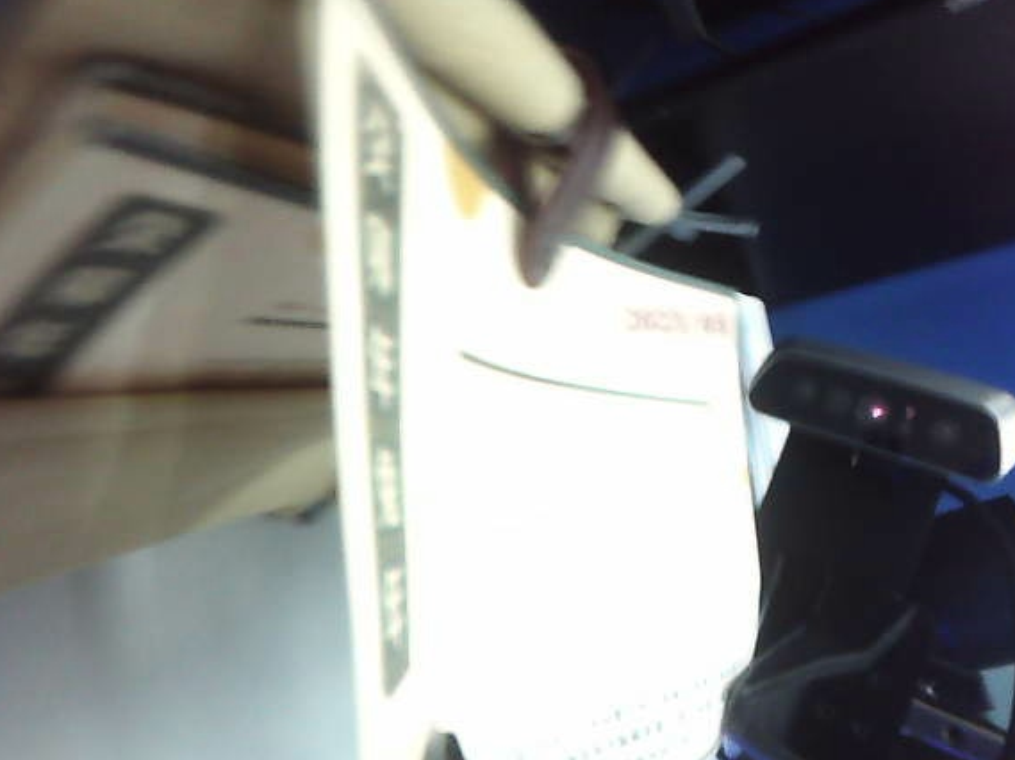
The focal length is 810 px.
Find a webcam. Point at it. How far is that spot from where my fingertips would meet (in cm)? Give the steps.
Where the fingertips would meet: at (428, 746), depth ≈ 9.5 cm
Webcam: at (891, 409), depth ≈ 24.1 cm
Forward = object depth − fingertip depth = 24.1 − 9.5 = 14.6 cm
Right of the fingertips ≈ 12.3 cm
Down from the fingertips ≈ -4.1 cm
Total distance = √(forward² + right² + down²) = √(14.6² + 12.3² + (-4.1)²) = 19.5 cm
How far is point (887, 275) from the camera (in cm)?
80.5
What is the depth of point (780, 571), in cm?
24.5
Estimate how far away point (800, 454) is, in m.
0.258
